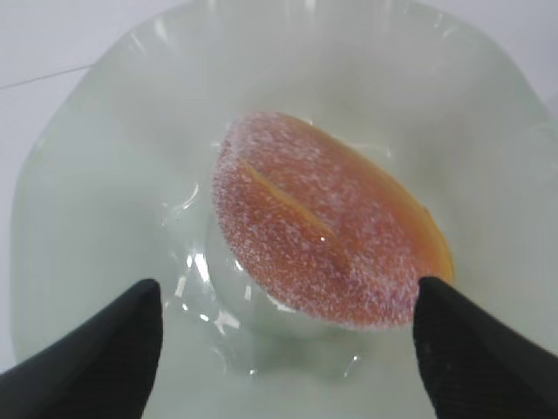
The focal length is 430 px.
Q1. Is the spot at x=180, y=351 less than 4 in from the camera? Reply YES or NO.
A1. NO

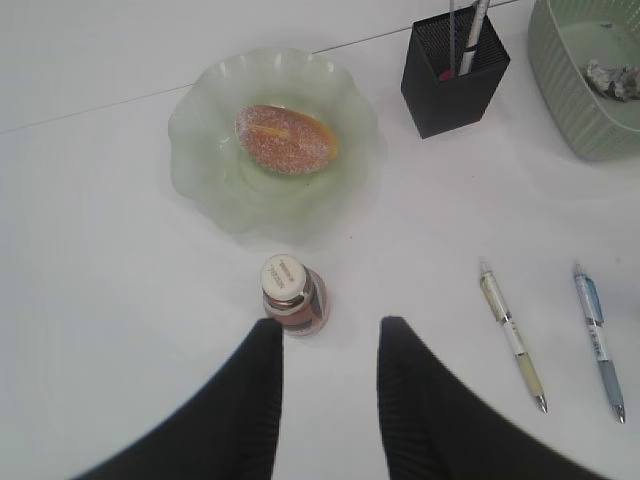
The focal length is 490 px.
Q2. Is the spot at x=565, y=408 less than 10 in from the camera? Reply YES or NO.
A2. NO

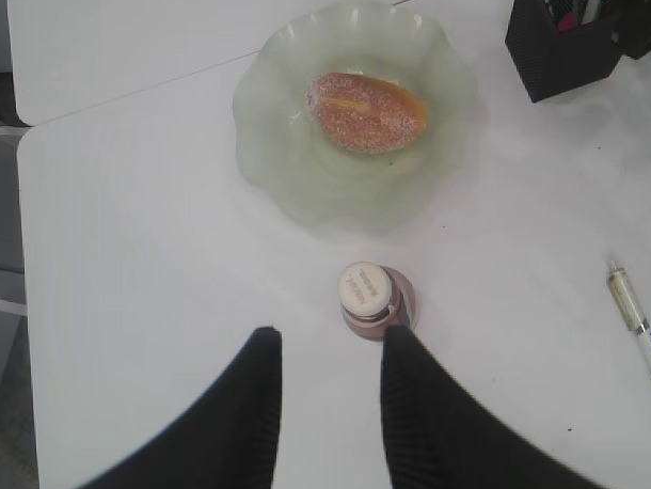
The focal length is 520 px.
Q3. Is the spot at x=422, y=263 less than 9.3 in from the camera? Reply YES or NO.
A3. NO

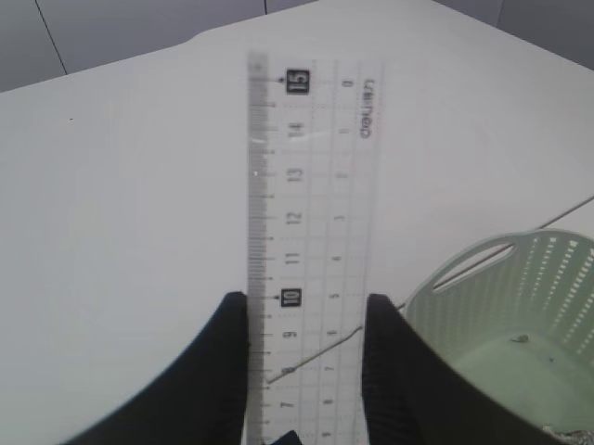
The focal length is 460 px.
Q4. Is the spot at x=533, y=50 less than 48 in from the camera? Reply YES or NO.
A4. YES

